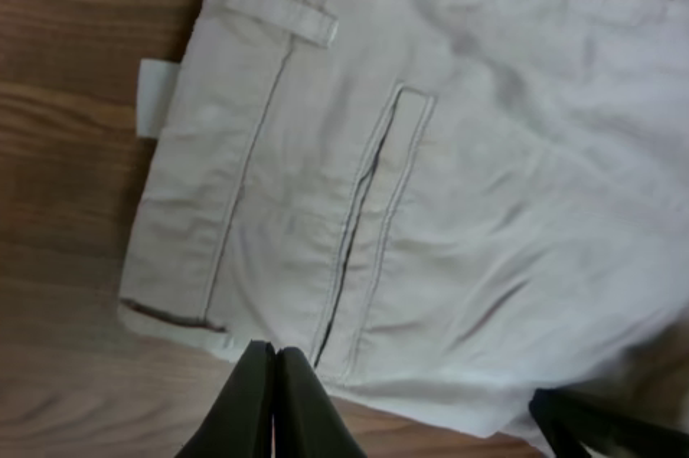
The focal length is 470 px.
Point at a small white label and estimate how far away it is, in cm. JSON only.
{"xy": [156, 95], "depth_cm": 22.2}
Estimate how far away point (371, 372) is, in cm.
22.1
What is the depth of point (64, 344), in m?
0.249
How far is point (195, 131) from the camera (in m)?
0.196
